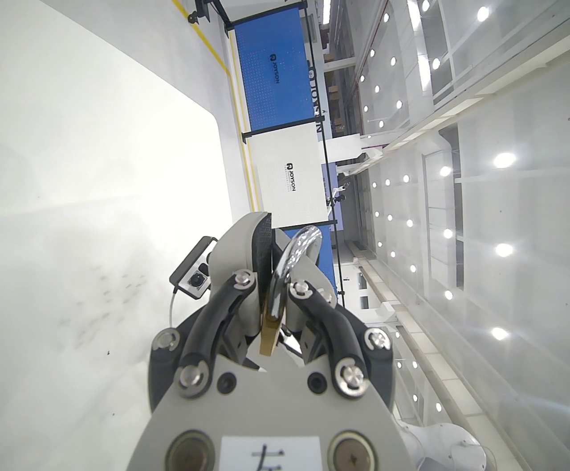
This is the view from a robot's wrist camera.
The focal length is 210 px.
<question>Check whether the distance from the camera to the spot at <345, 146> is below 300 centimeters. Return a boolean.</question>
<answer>False</answer>
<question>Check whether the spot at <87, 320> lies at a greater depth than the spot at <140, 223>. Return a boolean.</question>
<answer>False</answer>
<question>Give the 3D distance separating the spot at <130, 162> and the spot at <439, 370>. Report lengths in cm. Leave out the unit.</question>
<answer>610.1</answer>
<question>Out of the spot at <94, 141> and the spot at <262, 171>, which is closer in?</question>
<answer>spot at <94, 141></answer>
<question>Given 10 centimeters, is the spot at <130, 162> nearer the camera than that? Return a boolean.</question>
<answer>False</answer>
